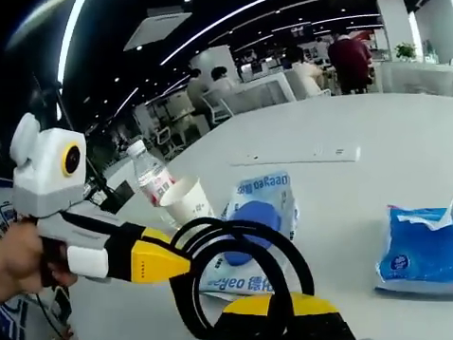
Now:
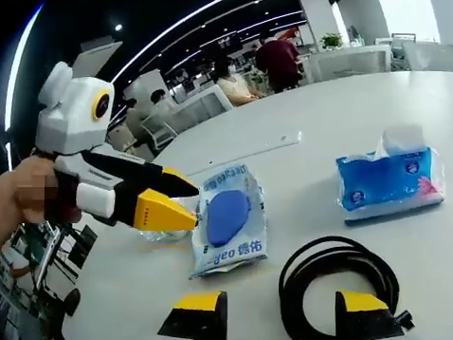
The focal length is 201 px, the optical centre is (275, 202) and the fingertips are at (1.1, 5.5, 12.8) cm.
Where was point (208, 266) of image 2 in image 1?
[213, 288]
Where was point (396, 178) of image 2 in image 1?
[450, 250]
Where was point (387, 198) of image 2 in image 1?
[432, 275]
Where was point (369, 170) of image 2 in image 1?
[424, 234]
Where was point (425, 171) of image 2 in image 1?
out of view
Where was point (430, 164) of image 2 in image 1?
out of view
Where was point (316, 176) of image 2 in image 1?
[364, 212]
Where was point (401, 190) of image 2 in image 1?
[450, 268]
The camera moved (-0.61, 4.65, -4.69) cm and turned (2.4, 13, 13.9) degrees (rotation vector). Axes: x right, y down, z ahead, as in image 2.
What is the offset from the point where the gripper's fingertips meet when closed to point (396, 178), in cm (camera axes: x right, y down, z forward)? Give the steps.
Match in image 1: (450, 250)
Lens distortion: too large to triangulate
Depth ≈ 21.0 cm
Right of the camera ≈ 14.6 cm
Down from the camera ≈ -3.0 cm
From the fingertips = (right, down, depth) - fingertips = (14.6, -3.0, 21.0) - (1.1, 5.5, 12.8) = (13.5, -8.5, 8.2) cm
Would closing now pinch that exact spot? no
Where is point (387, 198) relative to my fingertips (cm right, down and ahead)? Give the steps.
Match in image 1: (432, 275)
Lens distortion: too large to triangulate
Depth ≈ 20.7 cm
Right of the camera ≈ 12.9 cm
Down from the camera ≈ -0.6 cm
From the fingertips = (right, down, depth) - fingertips = (12.9, -0.6, 20.7) - (1.1, 5.5, 12.8) = (11.8, -6.1, 7.9) cm
Would closing now pinch that exact spot? no
